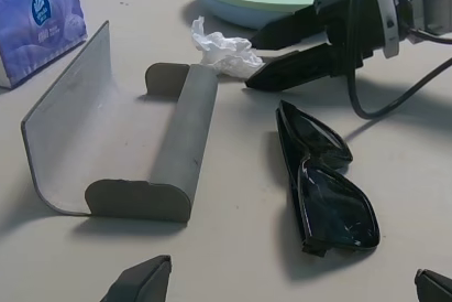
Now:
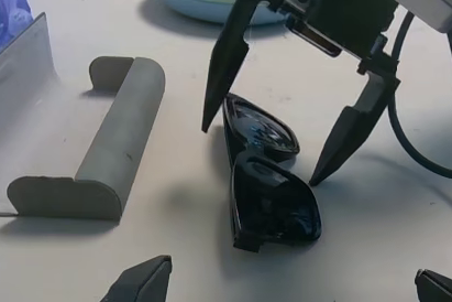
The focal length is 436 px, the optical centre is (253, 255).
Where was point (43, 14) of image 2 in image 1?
[107, 22]
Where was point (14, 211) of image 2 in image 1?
[88, 211]
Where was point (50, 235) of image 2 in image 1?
[123, 235]
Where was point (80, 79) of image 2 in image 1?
[135, 84]
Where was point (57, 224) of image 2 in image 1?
[128, 224]
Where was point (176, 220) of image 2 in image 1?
[240, 224]
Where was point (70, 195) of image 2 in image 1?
[144, 198]
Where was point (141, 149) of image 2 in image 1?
[202, 154]
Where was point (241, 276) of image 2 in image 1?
[307, 278]
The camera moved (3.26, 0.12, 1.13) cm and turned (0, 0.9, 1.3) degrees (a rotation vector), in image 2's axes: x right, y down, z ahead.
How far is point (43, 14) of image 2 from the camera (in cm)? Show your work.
In image 1: (107, 22)
Lens distortion: small
With the camera's turn undone = (107, 22) rotated by (0, -0.9, -1.3) degrees = (94, 24)
Parallax in x = 94 - 43 = 51 px
Pixels from centre = 94 - 253 = -159 px
Depth = (focal length * move right - pixels from centre * move ahead) / parallax = (436 * 3.26 - (-159) * 1.13) / 51 = (1421.36 - (-179.67)) / 51 = 1601.03 / 51 = 31.4 cm
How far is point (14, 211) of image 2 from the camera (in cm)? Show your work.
In image 1: (88, 211)
Lens distortion: small
With the camera's turn undone = (88, 211) rotated by (0, -0.9, -1.3) degrees = (79, 215)
Parallax in x = 79 - 14 = 65 px
Pixels from centre = 79 - 253 = -174 px
Depth = (focal length * move right - pixels from centre * move ahead) / parallax = (436 * 3.26 - (-174) * 1.13) / 65 = (1421.36 - (-196.62)) / 65 = 1617.98 / 65 = 24.9 cm
